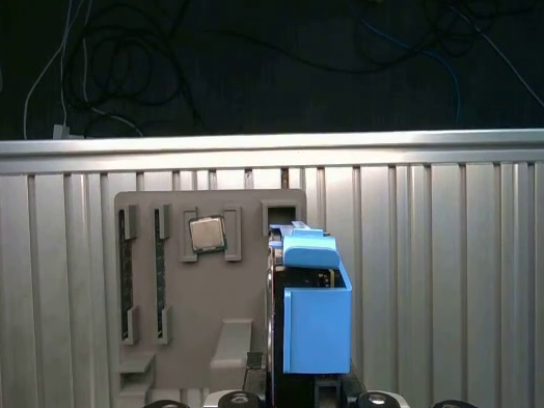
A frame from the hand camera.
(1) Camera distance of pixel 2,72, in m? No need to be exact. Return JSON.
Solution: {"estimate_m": 1.28}
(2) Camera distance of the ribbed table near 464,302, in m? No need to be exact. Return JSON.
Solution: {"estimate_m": 0.46}
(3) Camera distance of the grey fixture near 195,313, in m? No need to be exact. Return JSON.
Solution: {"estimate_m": 0.45}
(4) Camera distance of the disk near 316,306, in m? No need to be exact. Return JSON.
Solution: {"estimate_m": 0.11}
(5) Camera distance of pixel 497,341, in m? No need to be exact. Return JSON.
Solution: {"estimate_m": 0.46}
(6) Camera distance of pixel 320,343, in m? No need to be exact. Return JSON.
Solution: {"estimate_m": 0.11}
